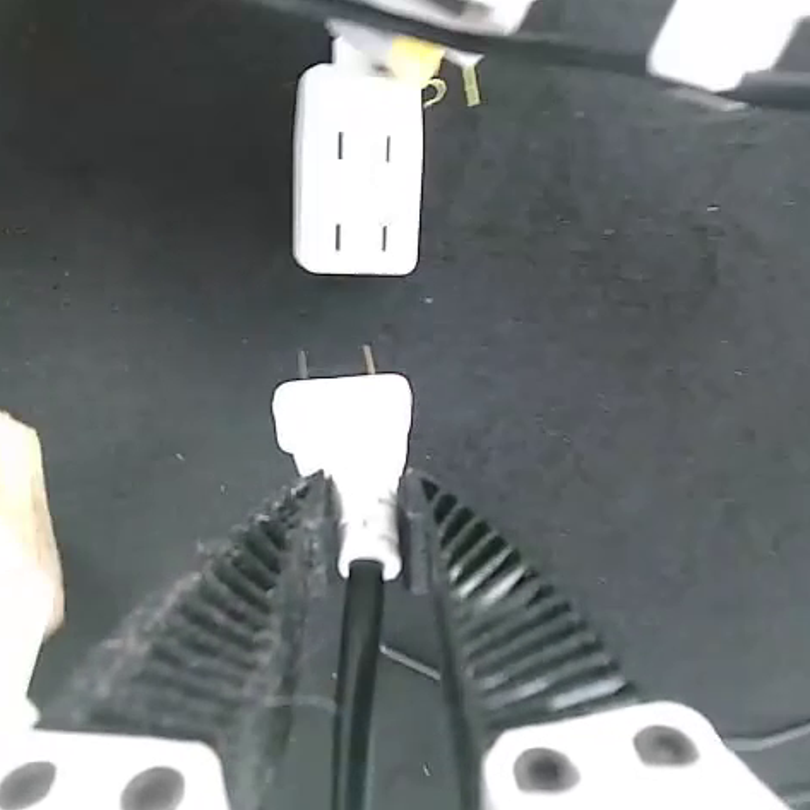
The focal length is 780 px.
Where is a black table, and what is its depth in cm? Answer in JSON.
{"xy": [742, 425], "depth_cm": 27.0}
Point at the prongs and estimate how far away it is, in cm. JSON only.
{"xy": [370, 360], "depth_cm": 22.2}
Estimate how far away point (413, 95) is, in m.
0.185
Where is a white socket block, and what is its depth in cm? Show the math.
Location: (357, 190)
Edge pixels: (355, 273), (360, 68)
Span in pixels = √((360 - 355)² + (273 - 68)²) = 205 px
Actual span ≈ 4.7 cm
Distance = focal length · actual span / span in pixels = 780 · 4.7 / 205 = 17.9 cm
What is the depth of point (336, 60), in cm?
18.5
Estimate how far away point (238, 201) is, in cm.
19.9
